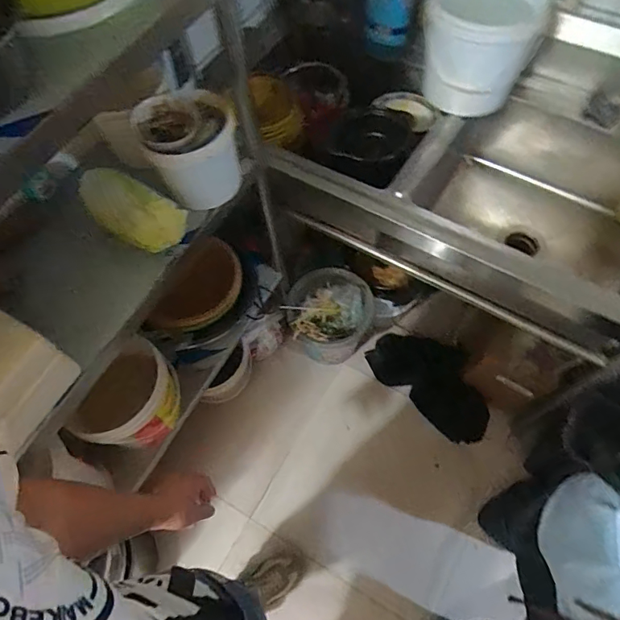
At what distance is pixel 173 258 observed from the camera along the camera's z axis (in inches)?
34.41

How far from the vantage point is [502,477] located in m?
1.39

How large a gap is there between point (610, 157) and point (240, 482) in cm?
139.1

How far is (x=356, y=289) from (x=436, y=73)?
0.65 metres

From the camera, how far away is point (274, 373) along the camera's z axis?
64.23 inches

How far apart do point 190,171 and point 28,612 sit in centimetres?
74.2

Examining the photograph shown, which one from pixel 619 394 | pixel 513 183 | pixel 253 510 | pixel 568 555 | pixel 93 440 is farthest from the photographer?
pixel 253 510

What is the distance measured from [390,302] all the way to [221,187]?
0.80m

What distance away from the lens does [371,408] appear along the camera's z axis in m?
1.60

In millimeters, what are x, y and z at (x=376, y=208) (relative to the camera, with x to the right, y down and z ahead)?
(147, -224, 1023)

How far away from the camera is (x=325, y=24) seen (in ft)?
3.93

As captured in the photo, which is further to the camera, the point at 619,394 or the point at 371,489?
the point at 371,489

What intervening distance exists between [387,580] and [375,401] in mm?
562

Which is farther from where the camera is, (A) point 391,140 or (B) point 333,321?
(B) point 333,321

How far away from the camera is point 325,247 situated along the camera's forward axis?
1.55 meters

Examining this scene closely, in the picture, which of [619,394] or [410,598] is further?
[410,598]

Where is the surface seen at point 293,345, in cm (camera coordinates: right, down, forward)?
(-6.0, 12.9, 164.0)

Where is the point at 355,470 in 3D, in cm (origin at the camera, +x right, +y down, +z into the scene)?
(15.6, 55.1, 152.8)

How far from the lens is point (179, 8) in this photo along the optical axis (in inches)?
24.14

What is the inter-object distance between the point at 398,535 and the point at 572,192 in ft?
3.69

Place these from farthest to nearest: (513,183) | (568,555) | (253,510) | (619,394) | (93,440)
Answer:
1. (253,510)
2. (513,183)
3. (619,394)
4. (93,440)
5. (568,555)

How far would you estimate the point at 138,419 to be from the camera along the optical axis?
3.082ft

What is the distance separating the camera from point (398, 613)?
1.30m
